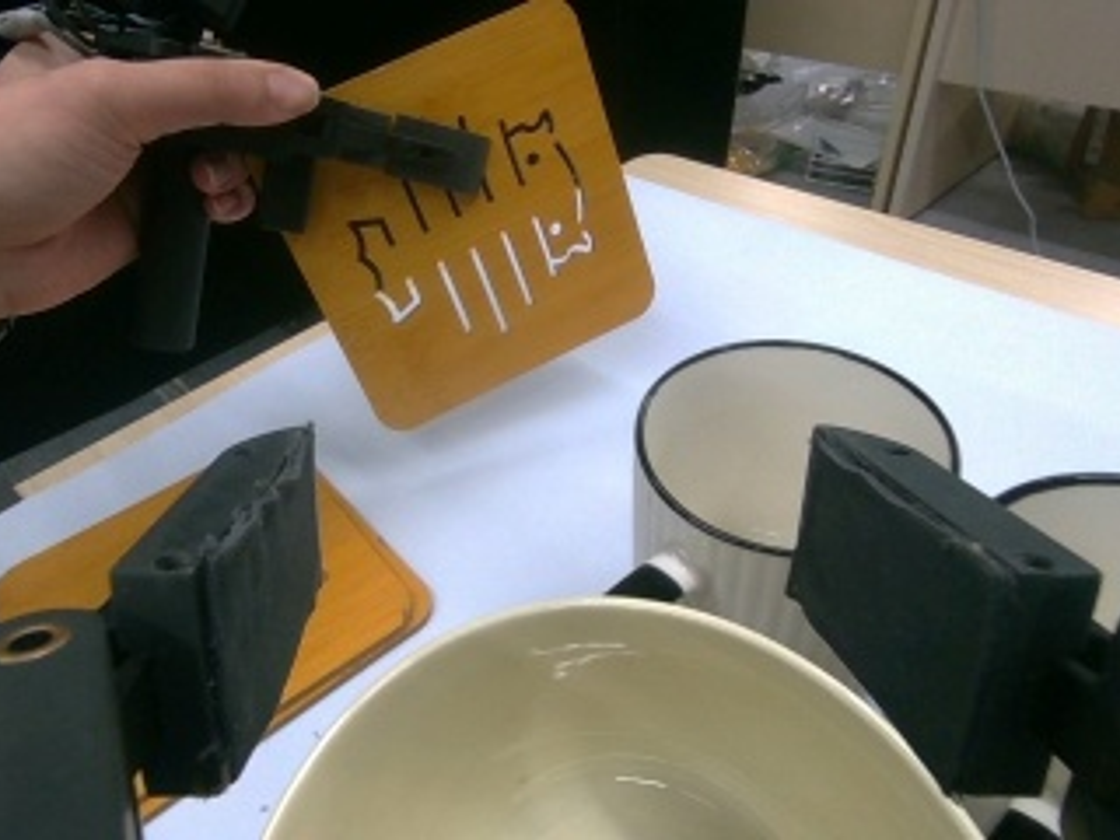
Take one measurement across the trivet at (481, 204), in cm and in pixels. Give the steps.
Physical size ≈ 14.1 cm
Edge pixels: (309, 288), (614, 140)
Size in the image = sqrt((614 - 309)^2 + (288 - 140)^2) = 339 px
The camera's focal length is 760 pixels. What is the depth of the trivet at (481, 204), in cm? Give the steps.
Distance = focal length * physical size / size in the image = 760 * 14.1 / 339 = 31.6 cm
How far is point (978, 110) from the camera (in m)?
1.67
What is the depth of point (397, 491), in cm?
35.0
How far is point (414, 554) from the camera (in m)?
0.32
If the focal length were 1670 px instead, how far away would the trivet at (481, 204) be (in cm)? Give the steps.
Distance = focal length * physical size / size in the image = 1670 * 14.1 / 339 = 69.5 cm
